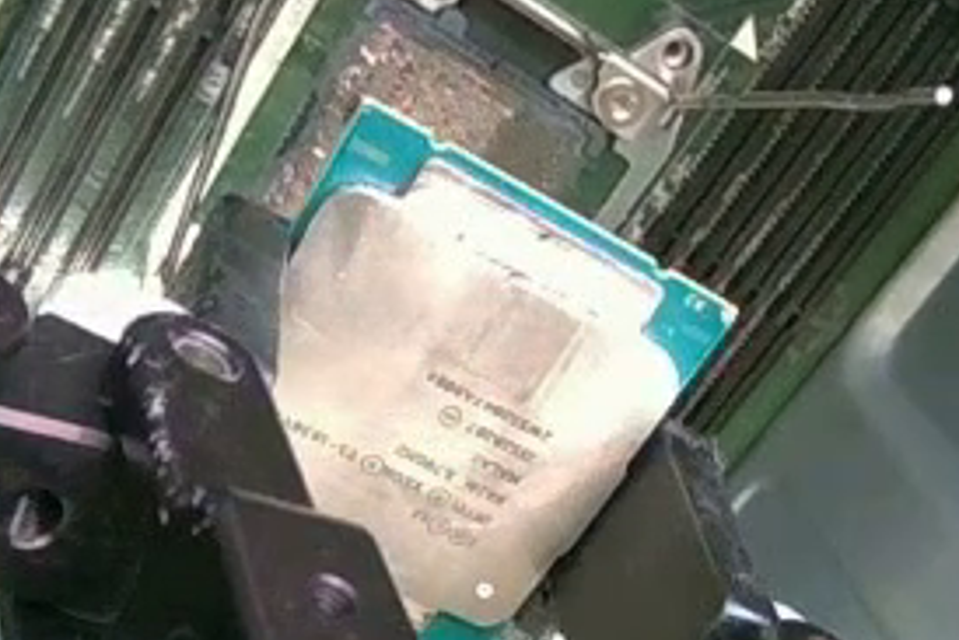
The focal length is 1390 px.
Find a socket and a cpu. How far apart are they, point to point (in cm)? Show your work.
Socket: pixel (449, 57), depth ≈ 25.1 cm
Cpu: pixel (484, 410), depth ≈ 14.7 cm
Gap in the image plane ≈ 6.7 cm
Depth gap = 25.1 - 14.7 = 10.4 cm
Total distance = sqrt(gap in the image plane^2 + depth gap^2) = sqrt(6.7^2 + 10.4^2) = 12.4 cm
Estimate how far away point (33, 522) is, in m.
0.111
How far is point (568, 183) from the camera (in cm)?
26.3
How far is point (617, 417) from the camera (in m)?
0.148
